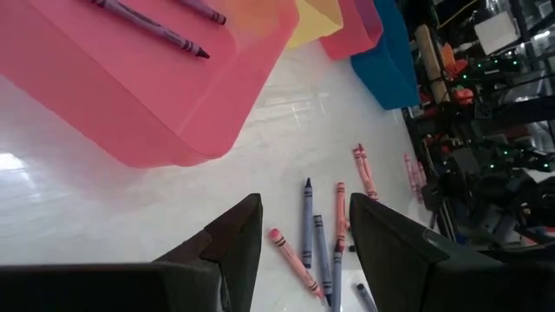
<question>Trimming the picture strip by strip from its bottom, does the purple crayon located at (x=151, y=26) survive longer than the blue crayon located at (x=318, y=224)?
Options: yes | no</question>
<answer>yes</answer>
<question>Applying a synthetic depth-of-field filter focused right near the lens, which would lose more detail, the purple crayon located at (x=151, y=26) or the blue crayon located at (x=318, y=224)?
Options: the purple crayon | the blue crayon</question>
<answer>the blue crayon</answer>
